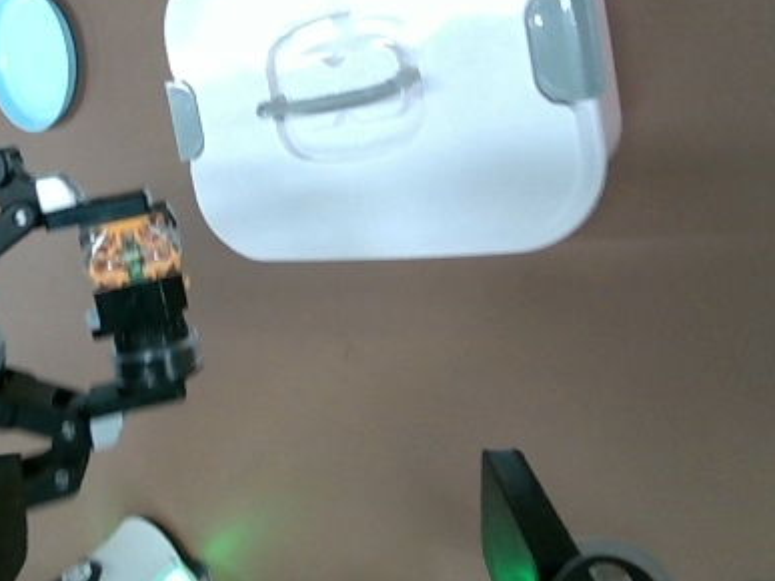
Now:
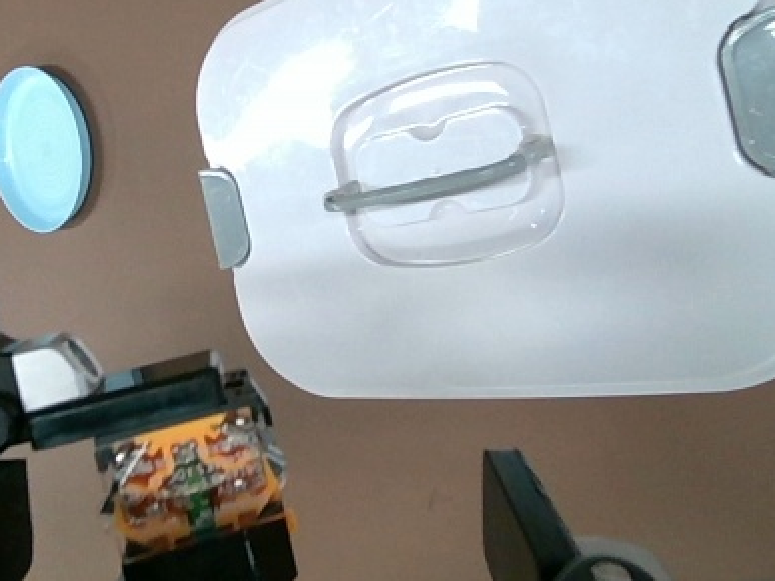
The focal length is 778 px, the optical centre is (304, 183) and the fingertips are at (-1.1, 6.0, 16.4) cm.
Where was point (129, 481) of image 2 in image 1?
[97, 251]
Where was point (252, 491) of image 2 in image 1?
[162, 259]
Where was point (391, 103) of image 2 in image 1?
[310, 36]
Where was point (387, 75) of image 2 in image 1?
[307, 14]
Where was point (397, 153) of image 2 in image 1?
[313, 75]
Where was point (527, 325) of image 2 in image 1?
[397, 206]
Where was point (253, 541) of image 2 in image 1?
[163, 286]
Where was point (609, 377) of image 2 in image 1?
[447, 244]
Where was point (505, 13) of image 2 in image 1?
out of view
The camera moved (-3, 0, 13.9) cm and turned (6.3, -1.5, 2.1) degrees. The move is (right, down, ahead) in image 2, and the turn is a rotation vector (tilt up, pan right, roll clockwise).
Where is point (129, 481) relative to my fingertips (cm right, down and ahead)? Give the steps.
Same point in image 1: (97, 251)
Lens distortion: small
Corrected for the turn = (97, 251) rotated by (-6.3, 1.5, -2.1) degrees = (120, 345)
Shift in y = 345 - 481 = -136 px
Pixels from centre = 345 - 183 = 162 px
Depth = (focal length * move down - pixels from centre * move ahead) / shift = (778 * 0 - 162 * 13.9) / (-136) = (0 - 2251.8) / (-136) = -2251.8 / (-136) = 16.6 cm
Right of the camera = (x - centre x) * depth / focal length = (129 - 304) * 16.6 / 778 = -3.7 cm
Down from the camera = (y - centre y) * depth / focal length = (481 - 183) * 16.6 / 778 = 6.4 cm
Offset = (right, down, depth) - fingertips = (-3.7, 6.4, 16.6) - (-1.1, 6.0, 16.4) = (-2.6, 0.4, 0.2) cm
Between the fingers? maybe
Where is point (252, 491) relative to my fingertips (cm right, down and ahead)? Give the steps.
Same point in image 1: (162, 259)
Lens distortion: small
Corrected for the turn = (162, 259) rotated by (-6.3, 1.5, -2.1) degrees = (185, 351)
Shift in y = 351 - 491 = -140 px
Pixels from centre = 351 - 183 = 168 px
Depth = (focal length * move down - pixels from centre * move ahead) / shift = (778 * 0 - 168 * 13.9) / (-140) = (0 - 2335.2) / (-140) = -2335.2 / (-140) = 16.7 cm
Right of the camera = (x - centre x) * depth / focal length = (252 - 304) * 16.7 / 778 = -1.1 cm
Down from the camera = (y - centre y) * depth / focal length = (491 - 183) * 16.7 / 778 = 6.6 cm
Offset = (right, down, depth) - fingertips = (-1.1, 6.6, 16.7) - (-1.1, 6.0, 16.4) = (0.0, 0.6, 0.3) cm
Between the fingers? yes
